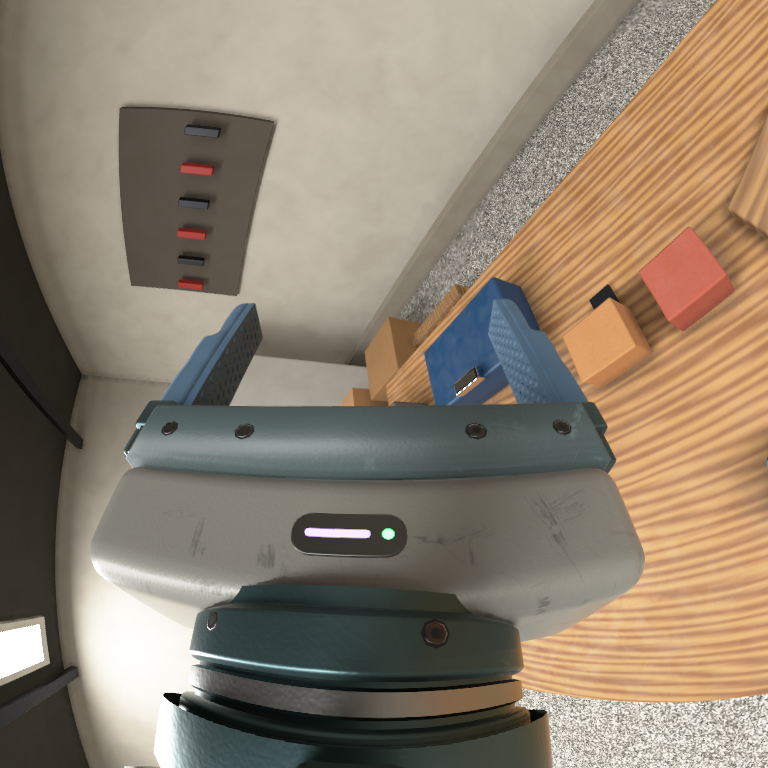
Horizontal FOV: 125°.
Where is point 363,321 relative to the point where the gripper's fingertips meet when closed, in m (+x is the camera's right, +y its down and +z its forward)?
(-0.202, -0.600, 3.347)

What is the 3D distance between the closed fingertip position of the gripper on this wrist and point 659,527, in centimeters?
53.6

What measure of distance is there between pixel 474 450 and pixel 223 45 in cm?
227.1

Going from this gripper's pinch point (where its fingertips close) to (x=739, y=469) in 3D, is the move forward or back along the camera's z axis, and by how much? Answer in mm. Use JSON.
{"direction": "forward", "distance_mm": 123}

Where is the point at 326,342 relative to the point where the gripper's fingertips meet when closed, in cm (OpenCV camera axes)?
(-61.4, -41.6, 357.5)

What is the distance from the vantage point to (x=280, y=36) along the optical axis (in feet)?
3.760

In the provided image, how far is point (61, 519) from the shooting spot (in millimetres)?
2549

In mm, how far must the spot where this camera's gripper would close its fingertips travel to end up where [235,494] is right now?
116

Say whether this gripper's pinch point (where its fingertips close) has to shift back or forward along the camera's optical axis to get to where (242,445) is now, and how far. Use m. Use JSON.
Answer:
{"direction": "back", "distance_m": 0.091}

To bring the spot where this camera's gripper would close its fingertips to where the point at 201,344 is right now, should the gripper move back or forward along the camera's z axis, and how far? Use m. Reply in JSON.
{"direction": "back", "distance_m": 0.034}

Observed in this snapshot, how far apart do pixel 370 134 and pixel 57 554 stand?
4940 mm

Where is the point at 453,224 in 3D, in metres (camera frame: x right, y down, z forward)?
(0.499, -1.144, 2.314)

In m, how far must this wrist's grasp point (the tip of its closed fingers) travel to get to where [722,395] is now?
0.496

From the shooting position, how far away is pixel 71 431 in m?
2.749

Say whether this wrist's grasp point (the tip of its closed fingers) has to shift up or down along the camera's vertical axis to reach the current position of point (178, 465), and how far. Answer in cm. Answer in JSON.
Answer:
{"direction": "down", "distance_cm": 4.9}

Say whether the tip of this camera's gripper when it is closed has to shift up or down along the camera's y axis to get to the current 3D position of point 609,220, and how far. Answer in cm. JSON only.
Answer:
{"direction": "up", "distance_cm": 26.5}

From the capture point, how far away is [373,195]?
2234 millimetres

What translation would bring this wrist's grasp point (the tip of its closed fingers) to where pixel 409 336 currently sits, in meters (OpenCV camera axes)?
(0.190, -0.314, 2.376)

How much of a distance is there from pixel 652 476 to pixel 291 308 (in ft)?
10.355

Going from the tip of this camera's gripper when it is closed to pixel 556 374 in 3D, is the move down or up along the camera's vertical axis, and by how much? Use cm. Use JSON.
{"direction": "down", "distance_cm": 2.8}
